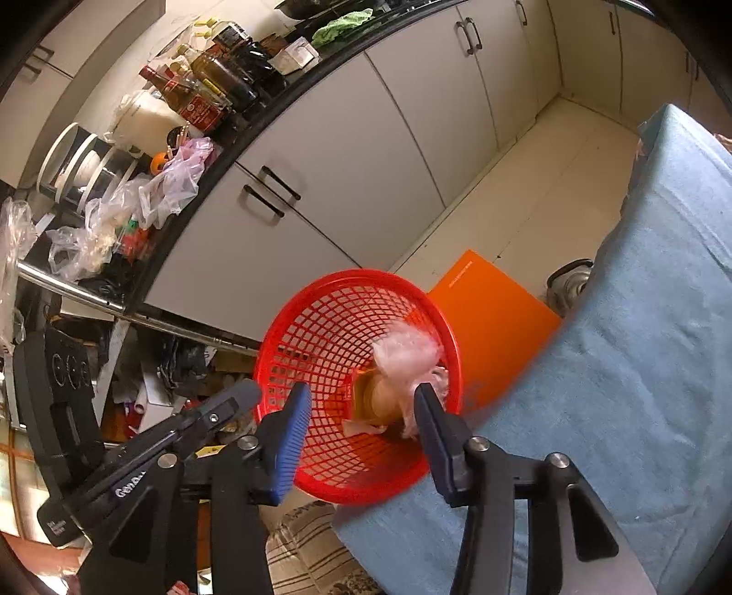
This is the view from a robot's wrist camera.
What is the distance between point (447,242) and the yellow cup near (368,403), measured point to point (centimeters)? Leave out the unit.
=> 84
Which is further off, the cluttered black counter near (220,137) or the orange board near (490,321)?
=> cluttered black counter
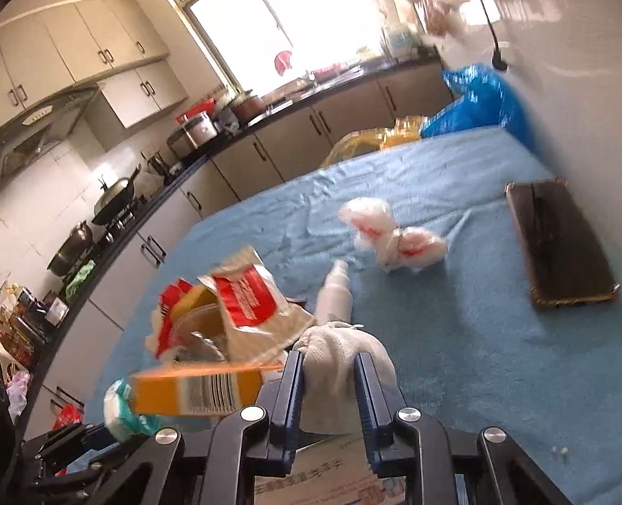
What is the distance between the dark tray near (557,243) and the white bottle near (335,290), measured point to point (centimeters)? Leave out the unit.
=> 20
Which is further off, the white bottle near (335,290) or point (109,123)?
=> point (109,123)
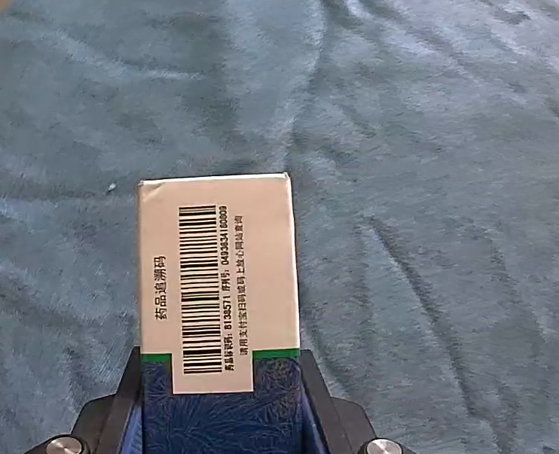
What is the distance between point (341,158) and the medicine box near (218,293), measured point to point (centimeters)? Leave out the unit.
=> 13
Which is further off, point (266,95) or the medicine box near (218,293)?
=> point (266,95)
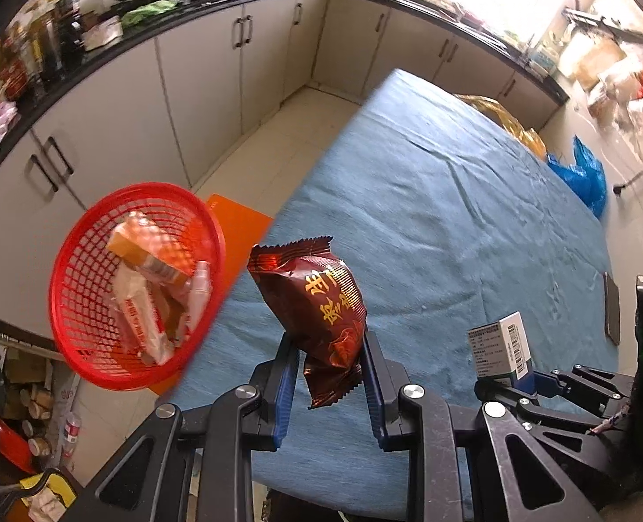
What is the distance between the medicine box near (503,345) and the orange board near (240,217), measured point to point (centimeters)? Leave out the unit.
=> 42
Which is further off, the blue-covered table near (442,207) or the medicine box near (503,345)?
=> blue-covered table
